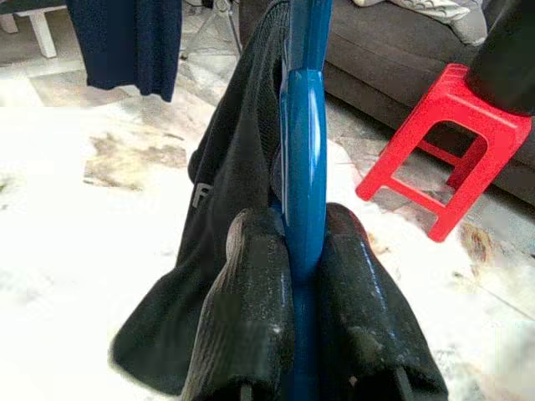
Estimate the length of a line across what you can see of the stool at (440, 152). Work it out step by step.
Real span ~ 30.2 cm
Opposite edges: (403, 124), (486, 188)
Apparent span = sqrt((486 - 403)**2 + (188 - 124)**2) = 105 px
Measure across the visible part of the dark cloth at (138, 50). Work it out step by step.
Real span ~ 29.7 cm
Opposite edges: (82, 50), (178, 50)
Apparent span = 178 - 82 = 96 px
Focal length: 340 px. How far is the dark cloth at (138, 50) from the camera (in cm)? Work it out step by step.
Distance from the camera = focal length * real span / apparent span = 340 * 29.7 / 96 = 105.2 cm
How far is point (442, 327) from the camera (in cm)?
91.9
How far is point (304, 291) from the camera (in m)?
0.071
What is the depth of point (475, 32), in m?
1.204
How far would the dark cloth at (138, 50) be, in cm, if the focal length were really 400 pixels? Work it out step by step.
Distance from the camera = focal length * real span / apparent span = 400 * 29.7 / 96 = 123.8 cm
